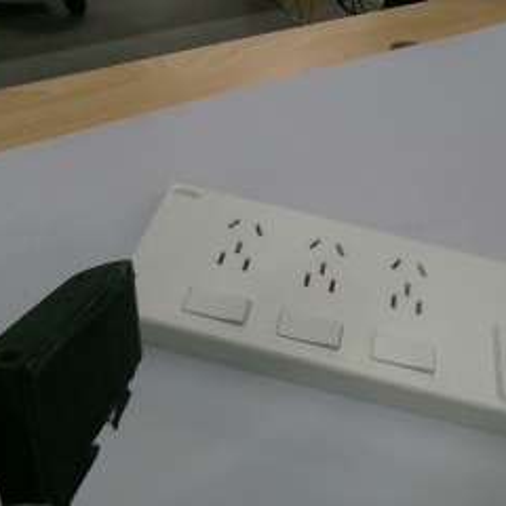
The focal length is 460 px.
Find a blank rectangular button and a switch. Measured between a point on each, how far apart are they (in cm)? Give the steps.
Blank rectangular button: pixel (317, 332), depth ~ 21.0 cm
Switch: pixel (407, 353), depth ~ 20.9 cm
Gap in the image plane ~ 4.2 cm
Depth gap = 21.0 - 20.9 = 0.1 cm
Distance = sqrt(gap in the image plane**2 + depth gap**2) = sqrt(4.2**2 + 0.1**2) = 4.2 cm
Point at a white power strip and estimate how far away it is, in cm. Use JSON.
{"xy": [342, 308], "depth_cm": 22.0}
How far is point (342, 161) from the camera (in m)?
0.320
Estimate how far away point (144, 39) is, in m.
1.468
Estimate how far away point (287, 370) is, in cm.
21.1
